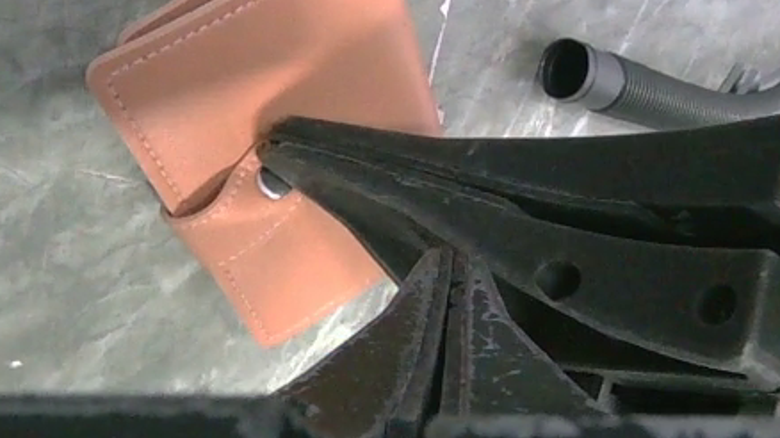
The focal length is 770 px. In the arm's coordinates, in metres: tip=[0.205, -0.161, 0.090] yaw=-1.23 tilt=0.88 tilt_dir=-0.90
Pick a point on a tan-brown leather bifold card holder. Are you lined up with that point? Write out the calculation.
Tan-brown leather bifold card holder: at (282, 41)
Going straight down, the gripper lands at: (295, 163)
Error right in the image ≈ 0.012 m
Error up in the image ≈ 0.021 m
Image right, in the arm's axes = (cos(yaw), sin(yaw)) = (cos(-1.23), sin(-1.23)) = (0.334, -0.942)
Image up, in the arm's axes = (-sin(yaw), cos(yaw)) = (0.942, 0.334)
Move = error right · image right + error up · image up = 0.012 · (0.334, -0.942) + 0.021 · (0.942, 0.334) = (0.024, -0.004) m
New position = tip + move = (0.205, -0.161) + (0.024, -0.004) = (0.229, -0.165) m
Distance to move = √(0.024² + (-0.004)²) = 0.024 m
Lined up (within 0.02 m)? 0.024 ≥ 0.02, so no
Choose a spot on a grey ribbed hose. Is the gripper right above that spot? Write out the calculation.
Grey ribbed hose: at (586, 77)
Going straight down, the gripper lands at: (295, 163)
Error right in the image ≈ 0.136 m
Error up in the image ≈ -0.038 m, after correcting for the viewing angle (in raw pixels, the point is above the landing spot)
Image right, in the arm's axes = (cos(yaw), sin(yaw)) = (cos(-1.23), sin(-1.23)) = (0.334, -0.942)
Image up, in the arm's axes = (-sin(yaw), cos(yaw)) = (0.942, 0.334)
Move = error right · image right + error up · image up = 0.136 · (0.334, -0.942) + (-0.038) · (0.942, 0.334) = (0.010, -0.141) m
New position = tip + move = (0.205, -0.161) + (0.010, -0.141) = (0.215, -0.302) m
Distance to move = √(0.010² + (-0.141)²) = 0.141 m
Lined up (within 0.02 m)? 0.141 ≥ 0.02, so no
